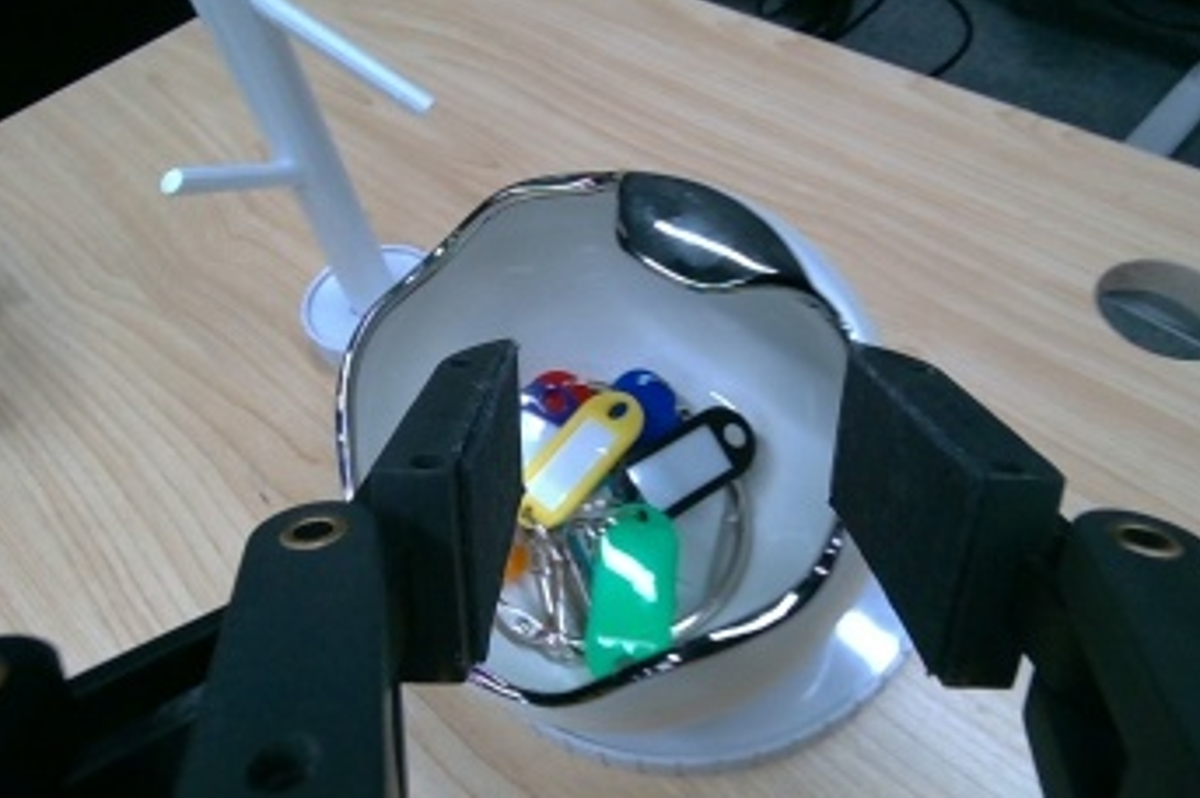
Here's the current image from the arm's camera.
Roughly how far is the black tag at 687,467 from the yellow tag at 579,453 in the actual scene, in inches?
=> 1.2 inches or so.
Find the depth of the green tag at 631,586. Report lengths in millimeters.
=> About 189 millimeters from the camera.
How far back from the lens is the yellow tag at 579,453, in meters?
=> Maybe 0.213 meters.
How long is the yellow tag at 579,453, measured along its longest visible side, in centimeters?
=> 4.5 centimeters end to end.
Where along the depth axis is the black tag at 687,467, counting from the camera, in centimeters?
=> It's about 21.2 centimeters away.
